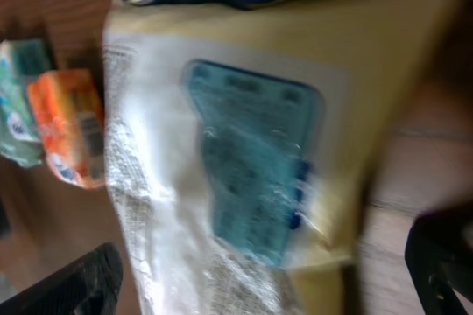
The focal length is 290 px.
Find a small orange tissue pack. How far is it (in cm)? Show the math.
Pixel: (67, 108)
Edge pixels: (56, 71), (89, 187)
Span in pixels = √((89 - 56)² + (187 - 71)²) = 121 px
Actual span ≈ 7.3 cm
Depth = focal length × actual span / span in pixels = 290 × 7.3 / 121 = 17.5 cm
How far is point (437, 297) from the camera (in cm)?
8.2
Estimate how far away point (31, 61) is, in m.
0.21
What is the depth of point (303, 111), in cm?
6.4
